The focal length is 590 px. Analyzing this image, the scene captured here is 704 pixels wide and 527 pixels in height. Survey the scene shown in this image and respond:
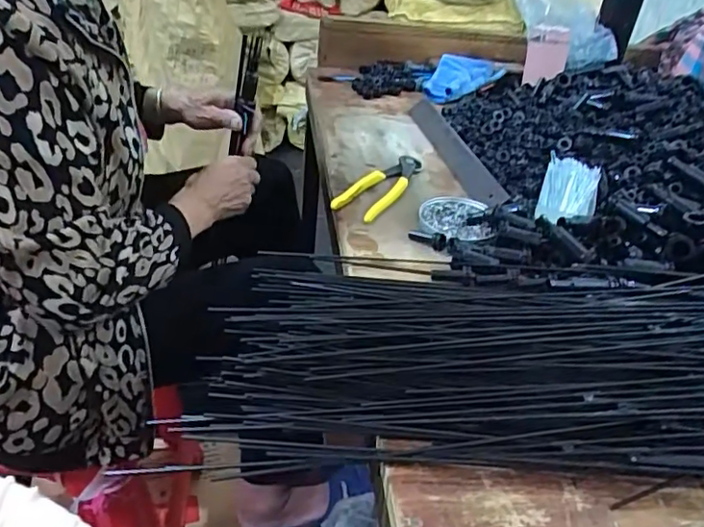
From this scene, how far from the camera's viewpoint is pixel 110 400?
0.659m

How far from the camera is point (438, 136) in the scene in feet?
2.745

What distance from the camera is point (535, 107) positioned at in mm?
858

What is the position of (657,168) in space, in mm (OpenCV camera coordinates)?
(339, -105, 655)

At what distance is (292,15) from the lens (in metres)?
2.075

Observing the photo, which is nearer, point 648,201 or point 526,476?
point 526,476

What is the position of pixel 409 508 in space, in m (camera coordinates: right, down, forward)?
(0.035, 0.151, 0.363)

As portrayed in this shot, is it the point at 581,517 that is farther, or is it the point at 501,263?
the point at 501,263

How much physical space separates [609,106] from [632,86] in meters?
0.058

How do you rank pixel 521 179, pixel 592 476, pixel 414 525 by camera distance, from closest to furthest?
pixel 414 525
pixel 592 476
pixel 521 179

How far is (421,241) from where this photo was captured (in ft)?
1.978

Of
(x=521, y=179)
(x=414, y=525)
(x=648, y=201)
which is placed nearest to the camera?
(x=414, y=525)

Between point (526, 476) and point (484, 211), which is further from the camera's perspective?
point (484, 211)

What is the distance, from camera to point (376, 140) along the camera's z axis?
80.5cm

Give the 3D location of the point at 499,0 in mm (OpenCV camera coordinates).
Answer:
(481, -857, 1925)

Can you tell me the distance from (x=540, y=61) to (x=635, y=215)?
430 millimetres

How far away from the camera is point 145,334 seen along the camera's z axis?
0.667 metres

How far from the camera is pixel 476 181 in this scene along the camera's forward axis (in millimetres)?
743

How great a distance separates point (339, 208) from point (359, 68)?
461 mm

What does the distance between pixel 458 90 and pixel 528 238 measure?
43.1 centimetres

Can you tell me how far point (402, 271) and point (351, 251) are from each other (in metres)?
0.061

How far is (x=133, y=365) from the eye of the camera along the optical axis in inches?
25.84

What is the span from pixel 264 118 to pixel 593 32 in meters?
1.478
